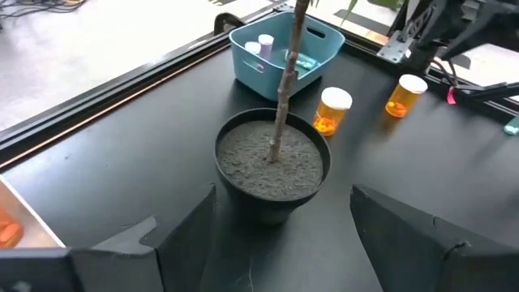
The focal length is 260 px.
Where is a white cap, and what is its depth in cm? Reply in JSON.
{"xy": [336, 97], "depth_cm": 39.2}
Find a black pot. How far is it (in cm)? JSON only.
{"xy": [265, 211], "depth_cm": 25.8}
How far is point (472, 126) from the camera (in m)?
0.497
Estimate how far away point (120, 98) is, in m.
0.416
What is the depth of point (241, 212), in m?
0.308
